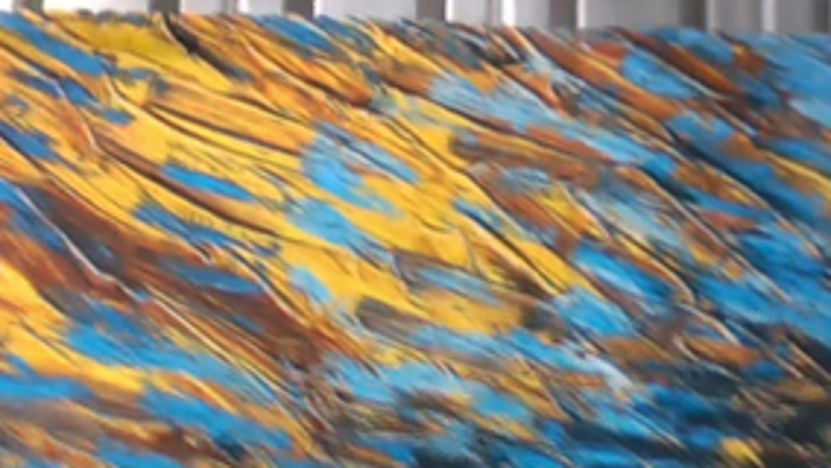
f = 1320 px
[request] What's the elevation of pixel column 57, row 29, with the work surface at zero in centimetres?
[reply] 0.0 cm.
